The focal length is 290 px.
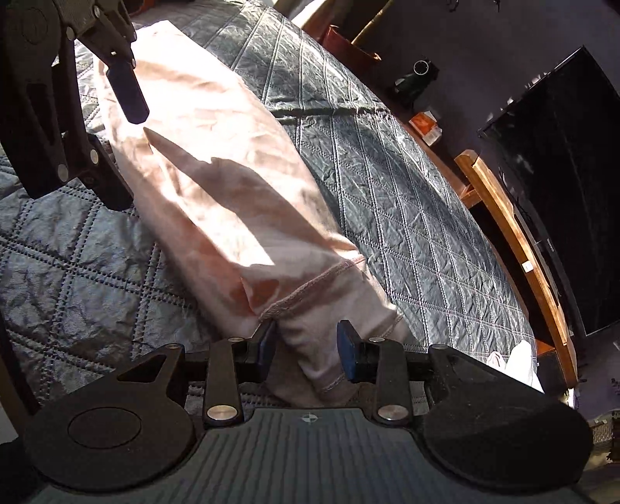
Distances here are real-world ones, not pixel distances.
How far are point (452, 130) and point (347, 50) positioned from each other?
2.004ft

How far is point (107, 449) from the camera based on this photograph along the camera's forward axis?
1.44 inches

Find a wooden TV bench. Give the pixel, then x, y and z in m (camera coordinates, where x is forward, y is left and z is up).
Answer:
(515, 232), at (0.800, -0.700, 0.095)

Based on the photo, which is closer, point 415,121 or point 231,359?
point 231,359

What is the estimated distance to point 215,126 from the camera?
0.686 feet

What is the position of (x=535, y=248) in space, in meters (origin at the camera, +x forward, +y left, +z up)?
(0.874, -0.878, 0.047)

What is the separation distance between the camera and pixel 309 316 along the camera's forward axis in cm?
15.3

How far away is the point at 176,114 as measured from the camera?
0.198 meters

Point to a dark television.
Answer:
(561, 163)

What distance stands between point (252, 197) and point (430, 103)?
4.324 ft

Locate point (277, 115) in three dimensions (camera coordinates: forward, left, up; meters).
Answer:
(0.290, 0.035, 0.160)

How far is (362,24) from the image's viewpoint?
0.965m

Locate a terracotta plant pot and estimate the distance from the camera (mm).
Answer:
(344,47), 856 mm

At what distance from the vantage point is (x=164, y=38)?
23.5 centimetres

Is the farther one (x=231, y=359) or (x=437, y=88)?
(x=437, y=88)

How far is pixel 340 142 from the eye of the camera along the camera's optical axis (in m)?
0.341

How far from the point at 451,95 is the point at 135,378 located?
1435 mm

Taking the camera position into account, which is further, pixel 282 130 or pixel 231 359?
pixel 282 130

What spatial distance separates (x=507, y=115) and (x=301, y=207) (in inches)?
40.60

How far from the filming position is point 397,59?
1.075m
